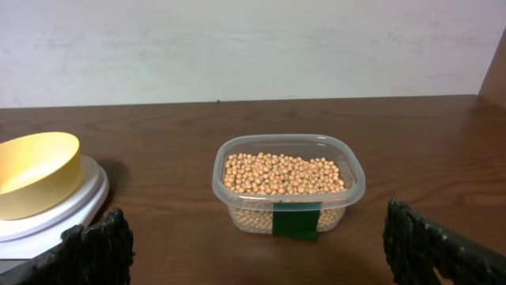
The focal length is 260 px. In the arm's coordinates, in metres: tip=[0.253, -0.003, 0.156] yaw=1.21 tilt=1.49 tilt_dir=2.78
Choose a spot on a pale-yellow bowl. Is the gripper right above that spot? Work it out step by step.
Pale-yellow bowl: pixel (48, 161)
Spot straight below the gripper: below the image
Error right in the image ≈ -0.267 m
Error up in the image ≈ 0.209 m
Image right, in the arm's axes = (cos(yaw), sin(yaw)) = (cos(1.21), sin(1.21)) = (0.353, 0.936)
Image up, in the arm's axes = (-sin(yaw), cos(yaw)) = (-0.936, 0.353)
Move = error right × image right + error up × image up = -0.267 × (0.353, 0.936) + 0.209 × (-0.936, 0.353) = (-0.290, -0.176) m
Target = tip + move = (0.253, -0.003) + (-0.290, -0.176) = (-0.037, -0.179) m
Distance to move = √((-0.290)² + (-0.176)²) = 0.339 m
Lined up (within 0.02 m)? 0.339 ≥ 0.02, so no
